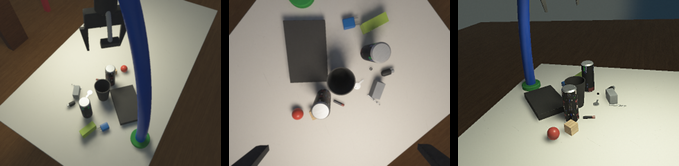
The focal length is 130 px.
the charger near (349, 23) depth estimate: 0.402 m
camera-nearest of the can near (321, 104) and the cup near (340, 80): the can
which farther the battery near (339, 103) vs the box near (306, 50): the battery
